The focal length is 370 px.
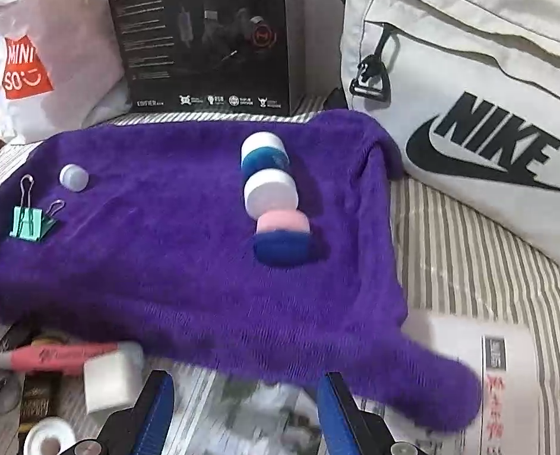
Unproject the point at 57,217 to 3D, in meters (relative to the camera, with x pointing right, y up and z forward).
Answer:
(-0.193, 0.016, 0.279)

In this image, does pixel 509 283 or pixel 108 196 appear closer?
pixel 509 283

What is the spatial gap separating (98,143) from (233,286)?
0.761 feet

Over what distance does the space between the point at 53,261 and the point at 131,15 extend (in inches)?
11.91

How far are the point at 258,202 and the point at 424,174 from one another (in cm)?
14.4

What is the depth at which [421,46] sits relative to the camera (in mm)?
245

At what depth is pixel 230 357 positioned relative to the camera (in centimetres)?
16.3

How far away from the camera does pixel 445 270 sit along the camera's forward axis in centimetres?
22.8

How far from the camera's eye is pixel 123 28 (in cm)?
36.8

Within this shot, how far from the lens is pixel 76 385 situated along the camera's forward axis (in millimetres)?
165

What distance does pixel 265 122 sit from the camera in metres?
0.311

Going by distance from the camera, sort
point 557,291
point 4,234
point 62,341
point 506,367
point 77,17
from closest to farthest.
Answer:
point 506,367
point 62,341
point 557,291
point 4,234
point 77,17

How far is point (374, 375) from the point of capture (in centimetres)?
14.7

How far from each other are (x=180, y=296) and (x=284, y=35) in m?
0.286

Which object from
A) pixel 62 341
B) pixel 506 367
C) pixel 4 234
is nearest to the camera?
pixel 506 367

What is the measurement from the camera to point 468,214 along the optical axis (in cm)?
27.4

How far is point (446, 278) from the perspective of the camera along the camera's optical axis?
223mm

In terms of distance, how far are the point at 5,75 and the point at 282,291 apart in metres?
0.443

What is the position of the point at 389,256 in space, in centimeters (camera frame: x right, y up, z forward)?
(5.8, -1.4, 18.7)

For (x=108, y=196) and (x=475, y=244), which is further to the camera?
(x=108, y=196)

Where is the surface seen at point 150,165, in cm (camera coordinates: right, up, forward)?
(-12.0, 6.1, 32.6)

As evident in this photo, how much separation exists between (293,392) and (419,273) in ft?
0.382

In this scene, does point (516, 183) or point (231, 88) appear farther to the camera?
point (231, 88)
